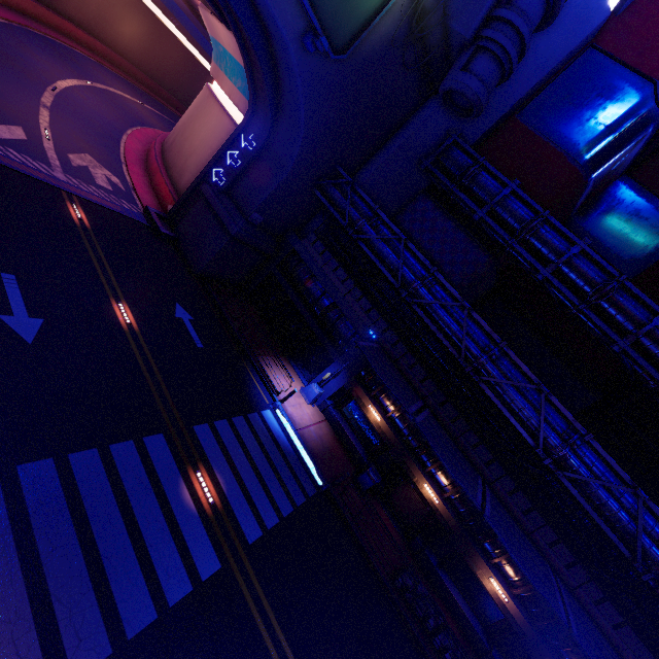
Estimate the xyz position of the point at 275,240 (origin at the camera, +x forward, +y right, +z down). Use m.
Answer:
(22.62, -3.71, -6.12)

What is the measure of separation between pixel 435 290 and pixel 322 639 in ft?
50.7

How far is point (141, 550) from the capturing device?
27.9 feet

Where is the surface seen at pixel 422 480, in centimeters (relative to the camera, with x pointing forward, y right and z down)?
(1775, 502, 813)

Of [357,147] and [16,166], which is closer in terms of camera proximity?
[16,166]

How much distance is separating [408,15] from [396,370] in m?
17.1

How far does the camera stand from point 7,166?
14.2m

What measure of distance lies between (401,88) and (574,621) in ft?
83.9

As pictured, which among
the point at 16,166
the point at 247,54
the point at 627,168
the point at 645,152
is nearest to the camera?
the point at 16,166

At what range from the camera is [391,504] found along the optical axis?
19.0m

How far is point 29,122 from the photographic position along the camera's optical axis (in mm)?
17922

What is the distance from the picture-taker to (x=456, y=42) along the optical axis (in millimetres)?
16781

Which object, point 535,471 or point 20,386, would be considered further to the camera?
point 535,471

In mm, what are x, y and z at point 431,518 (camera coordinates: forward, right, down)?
(17875, 5558, 10250)

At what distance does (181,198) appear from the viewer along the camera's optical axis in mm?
21766

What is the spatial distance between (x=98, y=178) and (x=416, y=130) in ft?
64.0

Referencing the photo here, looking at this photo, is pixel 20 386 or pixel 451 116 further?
pixel 451 116

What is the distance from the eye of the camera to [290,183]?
19.5m

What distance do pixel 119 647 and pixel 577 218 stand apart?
3455 cm

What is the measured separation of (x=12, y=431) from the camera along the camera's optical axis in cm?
811

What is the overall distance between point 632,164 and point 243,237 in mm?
28240

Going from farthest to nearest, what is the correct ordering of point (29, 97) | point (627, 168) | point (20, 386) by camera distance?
point (627, 168) → point (29, 97) → point (20, 386)

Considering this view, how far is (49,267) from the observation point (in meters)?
12.4
